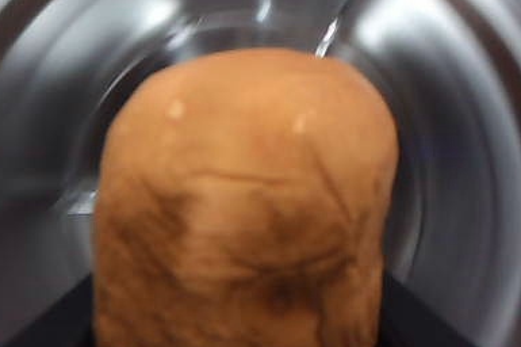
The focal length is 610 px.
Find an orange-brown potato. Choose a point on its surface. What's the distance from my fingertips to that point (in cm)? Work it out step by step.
Where the fingertips would meet: at (234, 269), depth ~ 12.3 cm
Orange-brown potato: at (251, 159), depth ~ 8.9 cm
Forward = object depth - fingertip depth = 8.9 - 12.3 = -3.4 cm
Right of the fingertips ~ 0.2 cm
Down from the fingertips ~ -2.4 cm
Straight-line distance = sqrt(forward**2 + right**2 + down**2) = sqrt((-3.4)**2 + 0.2**2 + (-2.4)**2) = 4.2 cm
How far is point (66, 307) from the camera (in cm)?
9.6
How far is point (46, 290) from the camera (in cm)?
15.5
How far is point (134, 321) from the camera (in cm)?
8.5
